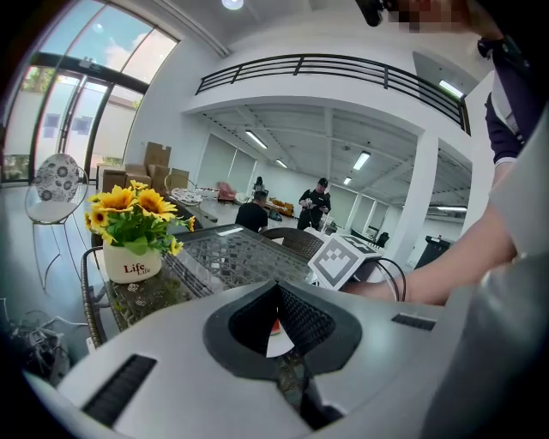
[request] I need to know which is nearer the camera, pixel [268, 252] or pixel [309, 166].
A: pixel [309, 166]
B: pixel [268, 252]
[reply] B: pixel [268, 252]
[request] which is nearer, pixel [274, 180] or pixel [350, 114]
A: pixel [350, 114]
B: pixel [274, 180]
[reply] A: pixel [350, 114]
[request] Pixel [244, 157] — depth?
A: 27 ft
B: 17 ft
[reply] B: 17 ft
